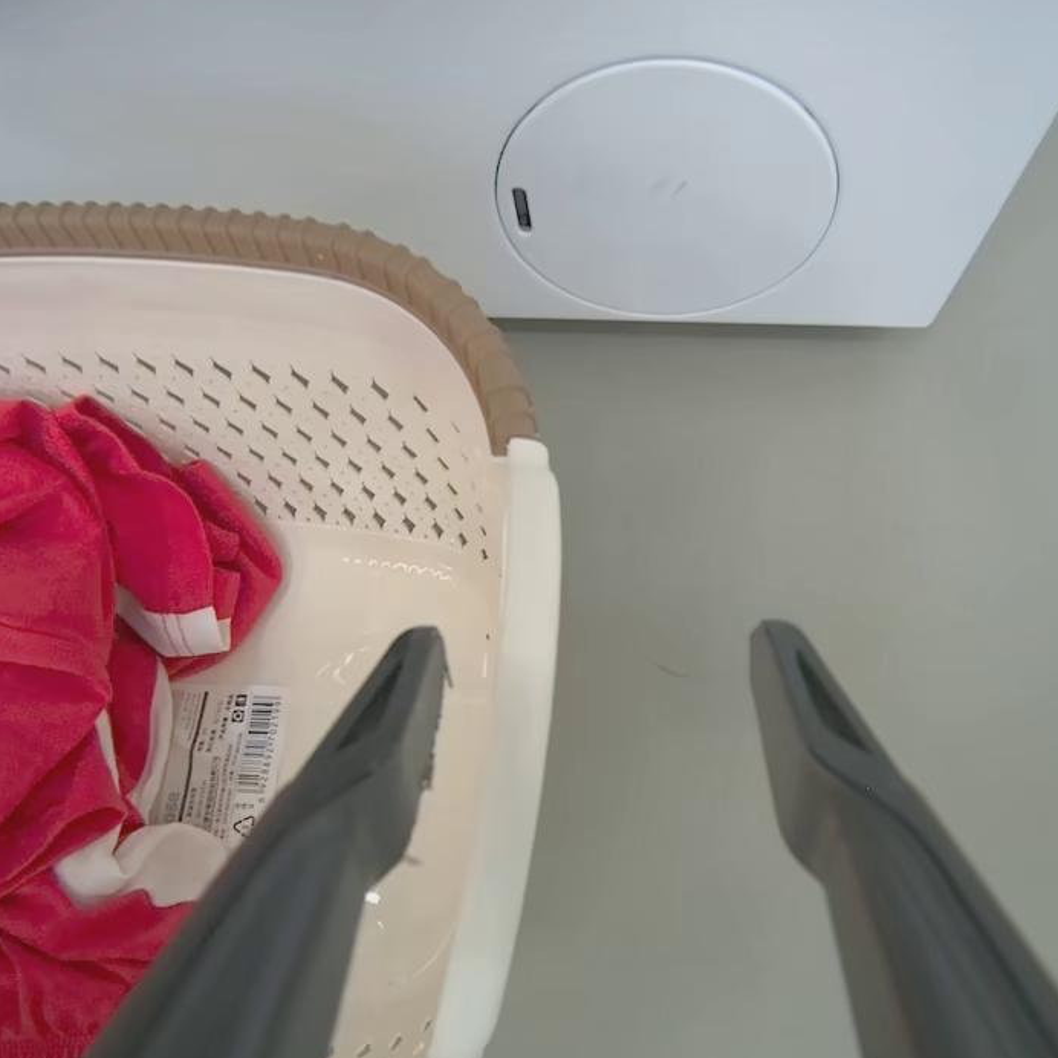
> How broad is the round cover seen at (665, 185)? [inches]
4.9 in.
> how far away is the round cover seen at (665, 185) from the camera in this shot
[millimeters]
273 mm.
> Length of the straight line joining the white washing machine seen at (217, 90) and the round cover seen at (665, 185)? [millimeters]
155 mm.
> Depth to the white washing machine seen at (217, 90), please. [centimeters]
24.6 cm.
